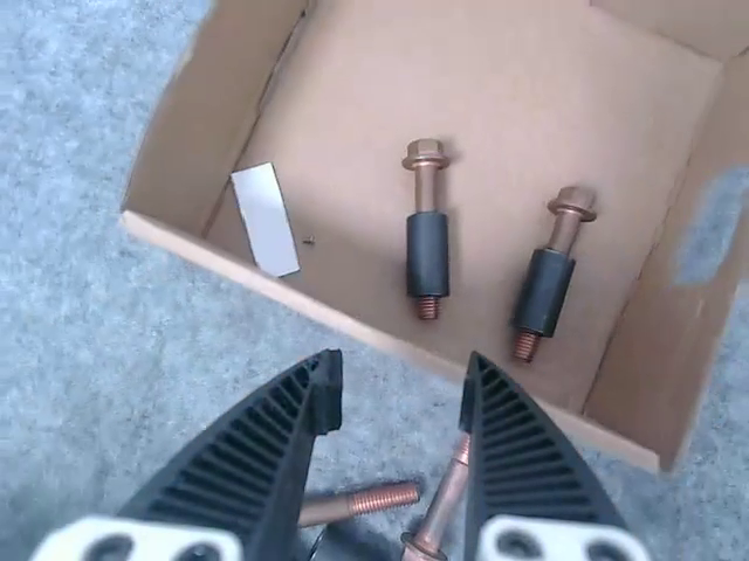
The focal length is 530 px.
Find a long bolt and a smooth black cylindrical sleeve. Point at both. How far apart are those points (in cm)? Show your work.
Long bolt: at (574, 207), depth ≈ 22.0 cm
Smooth black cylindrical sleeve: at (427, 262), depth ≈ 21.8 cm
Offset in the image plane ≈ 6.5 cm
Depth offset = 22.0 − 21.8 = 0.2 cm
Total distance = √(offset in the image plane² + depth offset²) = √(6.5² + 0.2²) = 6.5 cm
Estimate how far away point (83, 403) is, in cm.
22.7
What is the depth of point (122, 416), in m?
0.226
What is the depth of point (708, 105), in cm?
23.7
